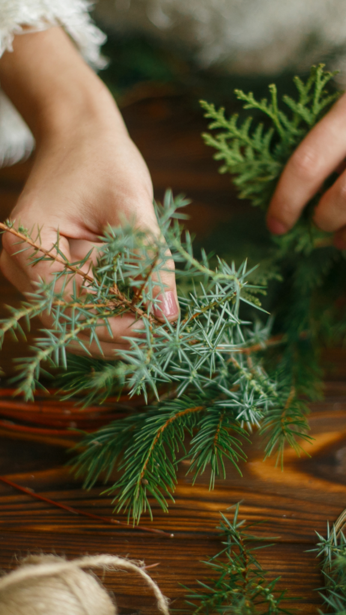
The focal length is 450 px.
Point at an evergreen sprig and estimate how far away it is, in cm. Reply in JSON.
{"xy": [266, 140], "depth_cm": 25.2}
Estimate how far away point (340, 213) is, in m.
0.242
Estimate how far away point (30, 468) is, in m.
0.234
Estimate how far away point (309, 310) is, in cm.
28.6
